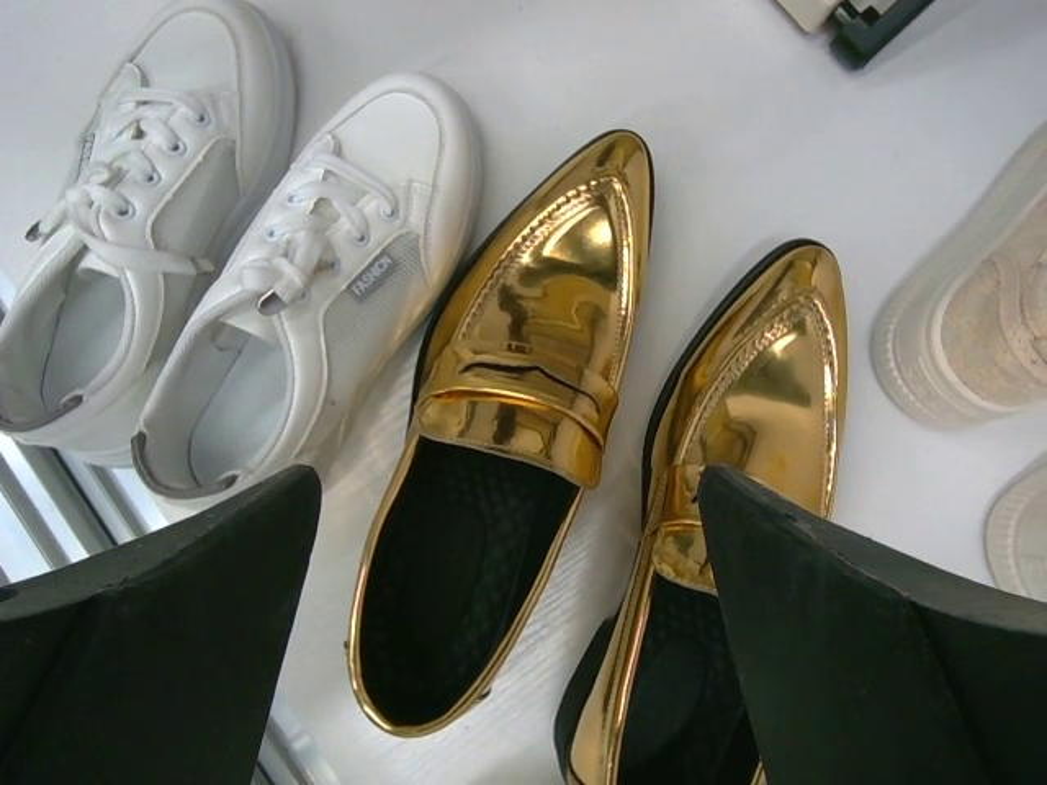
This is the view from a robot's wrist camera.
If the chunky white sneaker at x=354, y=244 were moved slightly leftward in the frame, would it get farther from the sole at x=910, y=360 in the image? Format: JSON
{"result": "yes"}

Which side of the sole at x=910, y=360, right or left in the camera view, faces away from the chunky white sneaker at x=354, y=244? Format: JSON
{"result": "right"}

